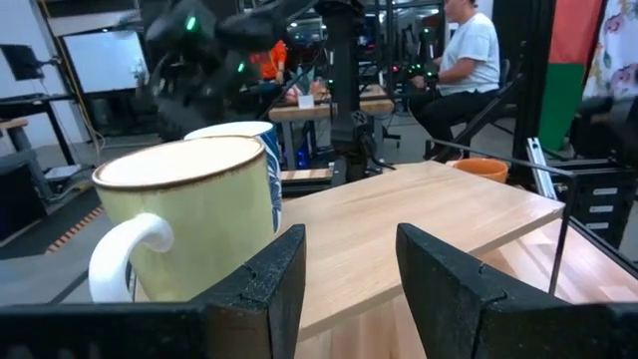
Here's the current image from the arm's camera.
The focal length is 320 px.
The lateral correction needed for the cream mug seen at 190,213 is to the left.
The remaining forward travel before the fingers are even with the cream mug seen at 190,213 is 1.8 inches.
